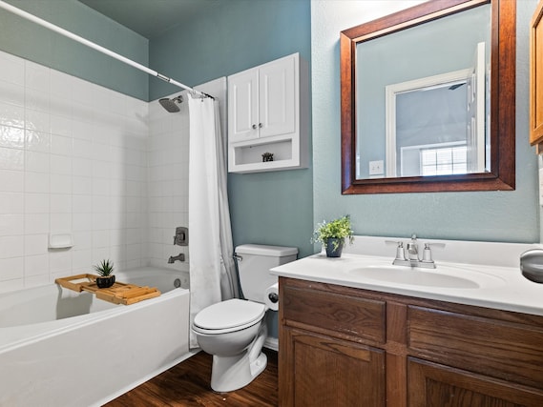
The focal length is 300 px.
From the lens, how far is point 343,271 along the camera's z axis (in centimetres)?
126

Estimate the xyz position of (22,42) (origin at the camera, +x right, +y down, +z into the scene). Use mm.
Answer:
(-1767, -1143, 2064)

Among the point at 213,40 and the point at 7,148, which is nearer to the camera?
the point at 7,148

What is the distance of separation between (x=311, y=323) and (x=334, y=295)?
0.16 meters

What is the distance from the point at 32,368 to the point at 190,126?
5.37 feet

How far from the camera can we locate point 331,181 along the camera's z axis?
168 cm

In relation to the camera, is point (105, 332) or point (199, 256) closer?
point (105, 332)

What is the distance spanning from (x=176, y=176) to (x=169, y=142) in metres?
0.35

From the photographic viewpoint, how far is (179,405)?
158 centimetres

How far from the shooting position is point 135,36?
9.34 ft

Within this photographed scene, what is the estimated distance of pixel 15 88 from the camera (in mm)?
2025

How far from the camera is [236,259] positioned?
230 cm

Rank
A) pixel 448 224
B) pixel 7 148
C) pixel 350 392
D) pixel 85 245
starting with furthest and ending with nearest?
pixel 85 245 → pixel 7 148 → pixel 448 224 → pixel 350 392

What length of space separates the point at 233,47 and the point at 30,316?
8.05 feet

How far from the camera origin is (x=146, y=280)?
2.61 metres

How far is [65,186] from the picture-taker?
229cm

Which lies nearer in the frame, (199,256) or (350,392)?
(350,392)

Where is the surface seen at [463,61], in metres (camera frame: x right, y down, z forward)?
(0.88, -0.65, 1.37)

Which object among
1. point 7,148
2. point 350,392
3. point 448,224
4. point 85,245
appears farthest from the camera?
point 85,245

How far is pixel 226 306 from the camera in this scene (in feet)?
6.15

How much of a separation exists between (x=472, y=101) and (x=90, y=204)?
8.86 feet

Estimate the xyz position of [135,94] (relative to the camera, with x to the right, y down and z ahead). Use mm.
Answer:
(-1317, -1056, 2849)

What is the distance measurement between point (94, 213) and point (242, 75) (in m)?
1.67
